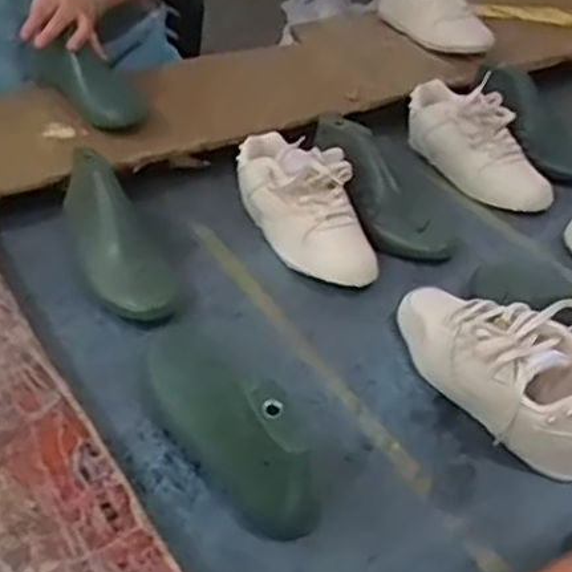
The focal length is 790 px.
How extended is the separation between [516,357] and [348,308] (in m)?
0.253

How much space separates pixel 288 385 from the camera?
762 mm

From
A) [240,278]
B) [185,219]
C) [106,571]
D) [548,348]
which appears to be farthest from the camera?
[185,219]

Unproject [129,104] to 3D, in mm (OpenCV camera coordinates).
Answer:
(-209, -242, 1099)

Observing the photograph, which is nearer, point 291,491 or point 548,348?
point 291,491

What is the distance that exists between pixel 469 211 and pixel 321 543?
0.579m

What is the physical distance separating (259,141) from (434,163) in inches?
11.06

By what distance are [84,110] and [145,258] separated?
0.350 m

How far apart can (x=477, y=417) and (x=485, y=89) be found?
585 mm

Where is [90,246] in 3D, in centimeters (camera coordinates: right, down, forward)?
(-20.9, -4.2, 87.4)

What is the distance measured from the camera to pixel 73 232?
0.903 metres

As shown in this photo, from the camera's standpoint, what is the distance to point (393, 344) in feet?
2.687

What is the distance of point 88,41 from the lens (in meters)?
1.159

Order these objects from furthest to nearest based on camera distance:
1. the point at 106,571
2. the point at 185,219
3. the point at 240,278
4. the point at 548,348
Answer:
the point at 185,219 → the point at 240,278 → the point at 548,348 → the point at 106,571

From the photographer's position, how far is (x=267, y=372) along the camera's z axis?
0.782 m

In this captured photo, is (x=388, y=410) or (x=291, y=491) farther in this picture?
(x=388, y=410)

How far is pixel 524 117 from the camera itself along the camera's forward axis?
3.767ft

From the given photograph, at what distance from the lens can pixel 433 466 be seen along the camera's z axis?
0.688 meters

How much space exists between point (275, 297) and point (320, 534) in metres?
0.332

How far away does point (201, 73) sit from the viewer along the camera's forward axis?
4.399ft

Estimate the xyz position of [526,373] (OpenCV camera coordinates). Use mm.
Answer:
(205, 75, 663)

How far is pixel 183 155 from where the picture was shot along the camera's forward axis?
3.556 feet
